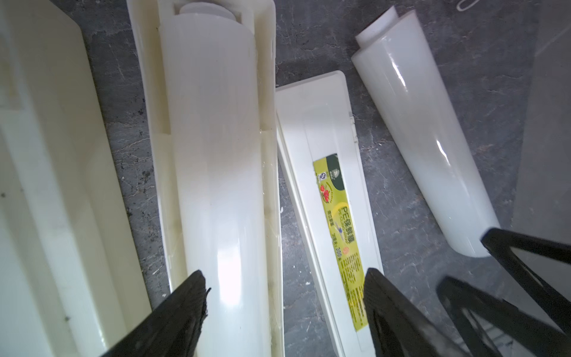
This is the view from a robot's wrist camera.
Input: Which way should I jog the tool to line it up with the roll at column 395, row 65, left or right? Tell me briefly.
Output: Should be right.
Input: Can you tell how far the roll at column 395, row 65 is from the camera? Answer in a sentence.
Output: I'd estimate 19.3 cm.
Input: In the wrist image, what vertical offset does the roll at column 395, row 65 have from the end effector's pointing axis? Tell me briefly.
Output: Target offset 8.6 cm up.
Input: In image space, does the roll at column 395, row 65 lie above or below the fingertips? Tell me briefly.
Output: In the photo, the roll at column 395, row 65 is above the fingertips.
